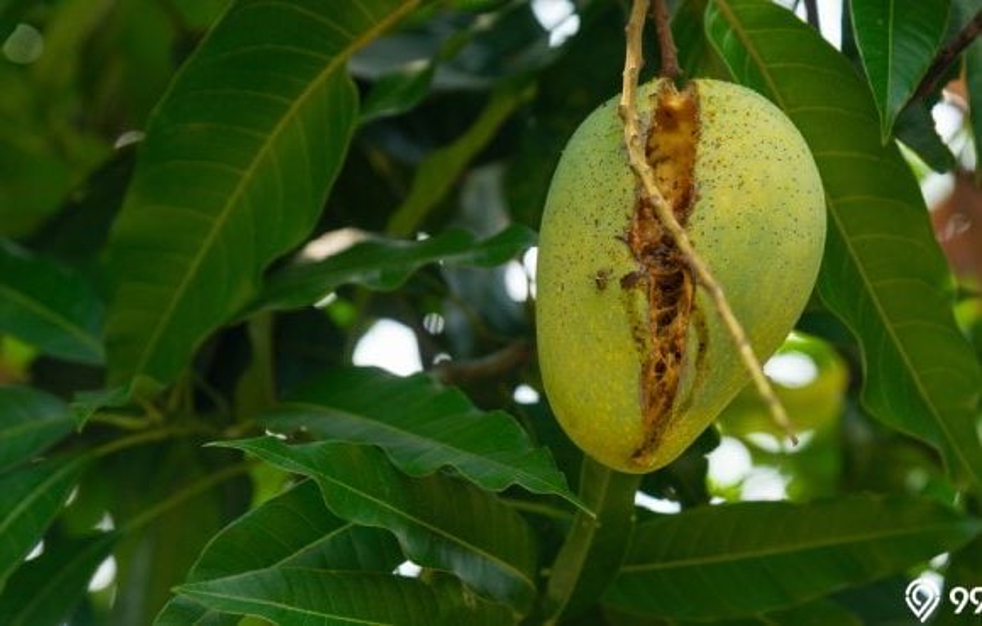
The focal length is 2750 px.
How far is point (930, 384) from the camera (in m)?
0.930
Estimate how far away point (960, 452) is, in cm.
92.9
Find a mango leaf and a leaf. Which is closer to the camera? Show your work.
Mango leaf: at (417, 515), depth ~ 84.9 cm
Leaf: at (777, 554), depth ~ 95.3 cm
Depths: 84.9 < 95.3
Answer: mango leaf
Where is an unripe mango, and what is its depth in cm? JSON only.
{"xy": [642, 280], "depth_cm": 73.7}
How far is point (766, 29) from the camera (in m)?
0.901
